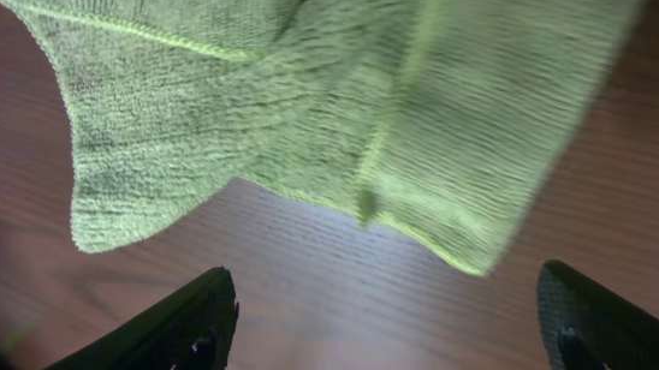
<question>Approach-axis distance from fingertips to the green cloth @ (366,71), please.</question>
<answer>Around 0.065m</answer>
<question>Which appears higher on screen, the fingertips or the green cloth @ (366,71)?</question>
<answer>The green cloth @ (366,71)</answer>
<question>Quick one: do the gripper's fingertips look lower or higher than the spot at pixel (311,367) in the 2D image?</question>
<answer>Higher</answer>
